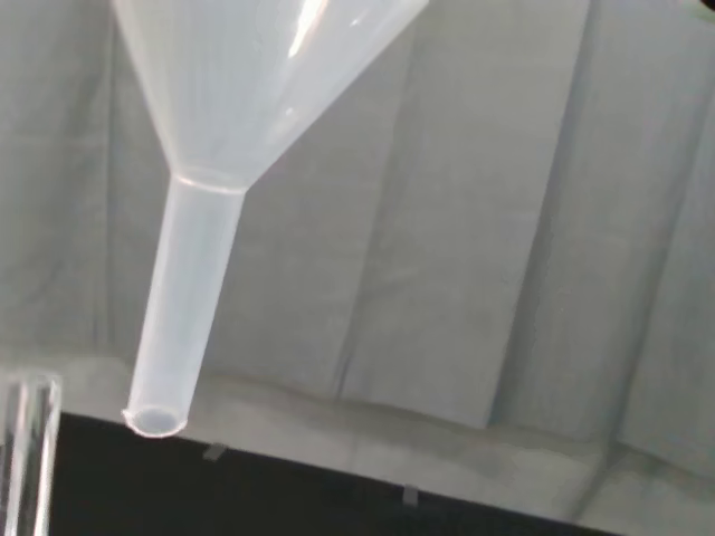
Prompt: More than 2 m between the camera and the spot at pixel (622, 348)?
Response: no

